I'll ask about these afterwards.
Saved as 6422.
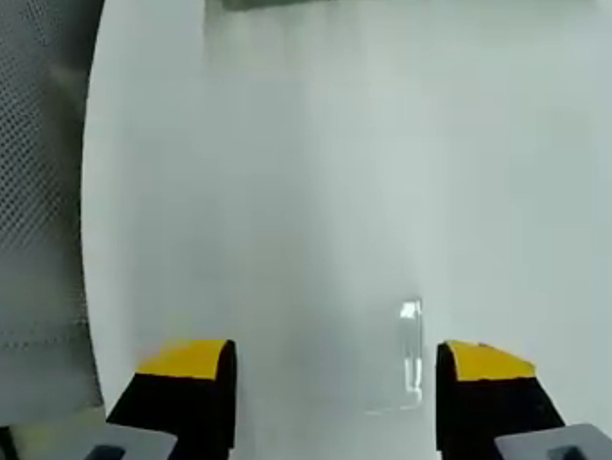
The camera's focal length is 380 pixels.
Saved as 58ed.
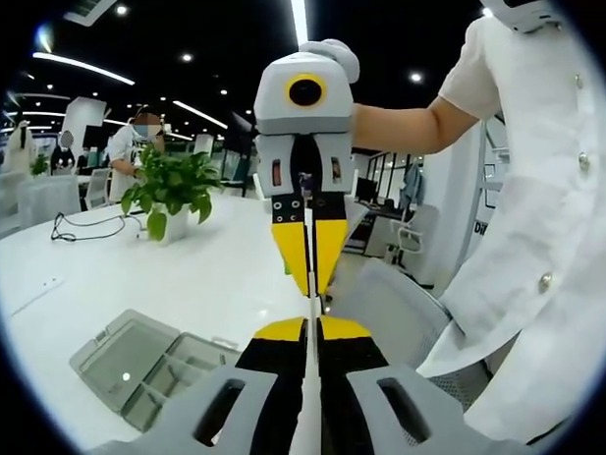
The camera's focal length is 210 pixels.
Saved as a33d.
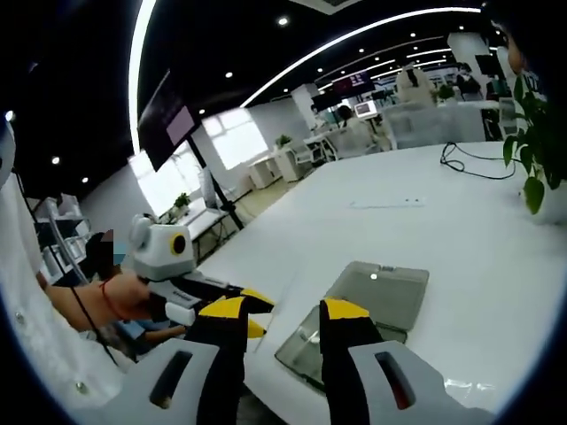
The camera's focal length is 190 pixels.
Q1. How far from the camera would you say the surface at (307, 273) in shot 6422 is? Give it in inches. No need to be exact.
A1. around 6 inches

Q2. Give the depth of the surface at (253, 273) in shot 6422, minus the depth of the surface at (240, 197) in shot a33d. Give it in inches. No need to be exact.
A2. -206 inches

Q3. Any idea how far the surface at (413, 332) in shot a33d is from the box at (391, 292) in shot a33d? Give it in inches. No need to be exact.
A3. around 3 inches

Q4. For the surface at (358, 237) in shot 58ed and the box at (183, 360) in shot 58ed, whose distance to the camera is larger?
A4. the surface at (358, 237) in shot 58ed

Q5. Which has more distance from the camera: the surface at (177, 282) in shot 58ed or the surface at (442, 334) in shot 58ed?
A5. the surface at (177, 282) in shot 58ed

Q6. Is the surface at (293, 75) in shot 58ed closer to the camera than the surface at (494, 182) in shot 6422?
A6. yes

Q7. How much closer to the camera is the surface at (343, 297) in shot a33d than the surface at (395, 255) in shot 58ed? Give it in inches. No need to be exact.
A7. 95 inches

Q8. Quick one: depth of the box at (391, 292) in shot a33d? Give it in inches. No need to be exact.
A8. around 10 inches

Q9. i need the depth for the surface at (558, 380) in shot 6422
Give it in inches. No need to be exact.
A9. around 5 inches

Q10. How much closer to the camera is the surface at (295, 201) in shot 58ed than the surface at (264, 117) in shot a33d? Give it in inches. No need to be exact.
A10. 218 inches

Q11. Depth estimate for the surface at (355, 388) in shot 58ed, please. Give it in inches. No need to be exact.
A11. around 2 inches

